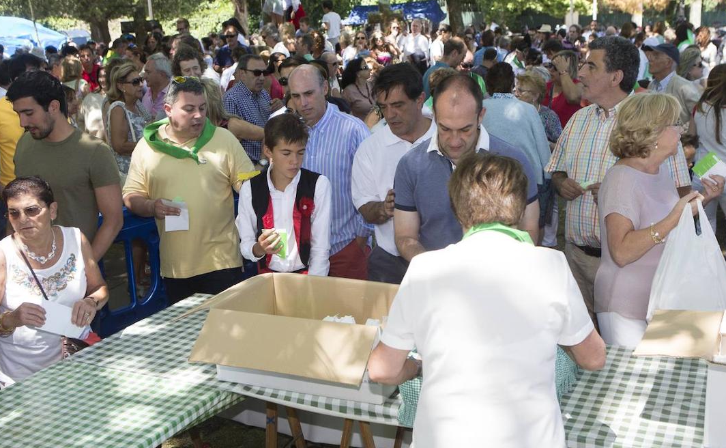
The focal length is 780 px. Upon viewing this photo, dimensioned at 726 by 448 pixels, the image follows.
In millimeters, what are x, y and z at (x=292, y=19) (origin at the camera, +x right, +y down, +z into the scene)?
(-1314, -3807, 14491)

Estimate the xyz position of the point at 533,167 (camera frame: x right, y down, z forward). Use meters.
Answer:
(1.09, -0.36, 4.94)

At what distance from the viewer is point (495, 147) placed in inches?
128

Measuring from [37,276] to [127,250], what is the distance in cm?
188

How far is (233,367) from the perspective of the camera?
8.95 ft

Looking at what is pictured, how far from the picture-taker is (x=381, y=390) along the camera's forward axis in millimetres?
2568

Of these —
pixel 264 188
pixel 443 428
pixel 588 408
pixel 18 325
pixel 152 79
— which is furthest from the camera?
pixel 152 79

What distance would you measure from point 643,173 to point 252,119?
4286 millimetres

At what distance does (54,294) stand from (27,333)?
0.66ft

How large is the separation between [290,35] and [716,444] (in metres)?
10.3

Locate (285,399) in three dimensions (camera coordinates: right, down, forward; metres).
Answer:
(-0.26, 0.60, 2.66)

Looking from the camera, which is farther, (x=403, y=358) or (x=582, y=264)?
(x=582, y=264)

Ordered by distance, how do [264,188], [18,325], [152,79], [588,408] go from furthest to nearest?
[152,79] > [264,188] > [18,325] > [588,408]

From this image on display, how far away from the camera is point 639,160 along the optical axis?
124 inches

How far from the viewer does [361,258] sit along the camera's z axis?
4.33 meters

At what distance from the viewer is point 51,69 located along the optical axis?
32.4ft

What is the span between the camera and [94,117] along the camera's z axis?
661cm

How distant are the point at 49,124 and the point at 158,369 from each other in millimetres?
1698

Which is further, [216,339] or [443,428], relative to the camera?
[216,339]

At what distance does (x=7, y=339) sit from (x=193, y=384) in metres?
1.08

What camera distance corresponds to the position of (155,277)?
542 cm

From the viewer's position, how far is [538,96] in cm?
662

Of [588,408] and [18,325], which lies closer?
[588,408]
